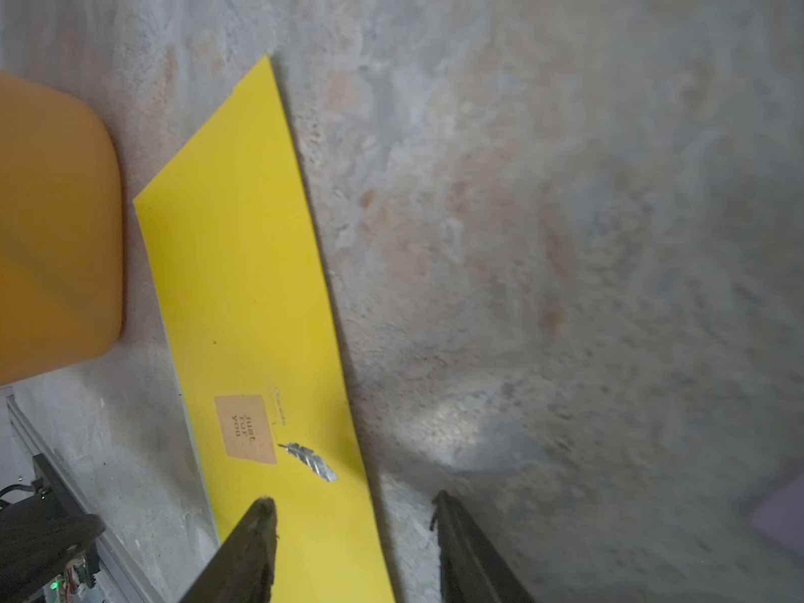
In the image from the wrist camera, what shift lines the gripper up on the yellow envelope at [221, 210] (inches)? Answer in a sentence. Translate 2.1 inches left and 2.5 inches up.
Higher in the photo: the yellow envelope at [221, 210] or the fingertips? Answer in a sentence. In the photo, the yellow envelope at [221, 210] appears higher than the fingertips.
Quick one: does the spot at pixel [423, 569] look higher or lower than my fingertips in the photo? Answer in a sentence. In the photo, the spot at pixel [423, 569] appears lower than the fingertips.
